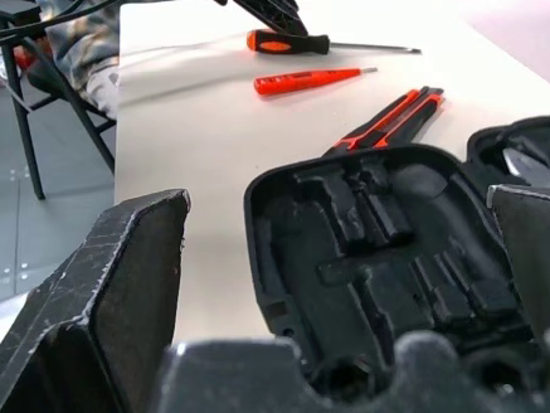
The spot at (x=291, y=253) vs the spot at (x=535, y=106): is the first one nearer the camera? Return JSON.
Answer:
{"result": true}
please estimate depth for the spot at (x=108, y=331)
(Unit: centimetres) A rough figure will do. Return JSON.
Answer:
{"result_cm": 6}
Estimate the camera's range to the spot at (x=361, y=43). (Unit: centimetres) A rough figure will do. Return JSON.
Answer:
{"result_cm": 52}
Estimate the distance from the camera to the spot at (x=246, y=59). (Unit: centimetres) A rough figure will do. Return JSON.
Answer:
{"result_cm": 50}
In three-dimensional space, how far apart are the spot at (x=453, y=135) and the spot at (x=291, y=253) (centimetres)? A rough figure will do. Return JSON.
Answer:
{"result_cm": 19}
